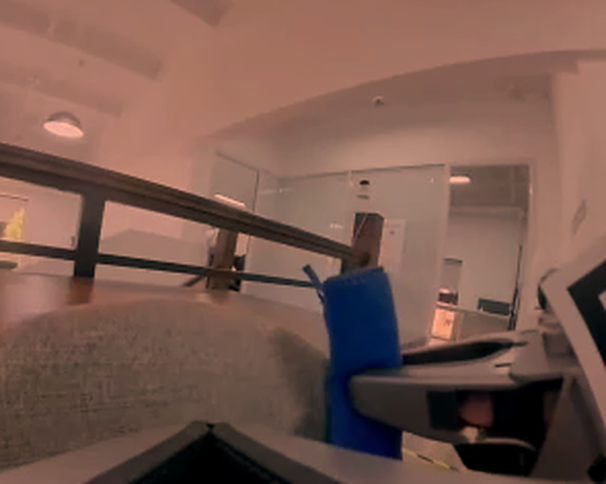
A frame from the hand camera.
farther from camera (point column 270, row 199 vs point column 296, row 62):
Point column 270, row 199.
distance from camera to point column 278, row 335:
0.19 m.
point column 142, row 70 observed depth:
3.76 m.
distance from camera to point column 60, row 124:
2.78 m.
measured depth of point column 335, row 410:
0.17 m.
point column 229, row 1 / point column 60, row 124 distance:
2.39 m.
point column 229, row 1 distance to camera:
3.01 m.
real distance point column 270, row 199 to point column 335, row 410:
4.85 m.
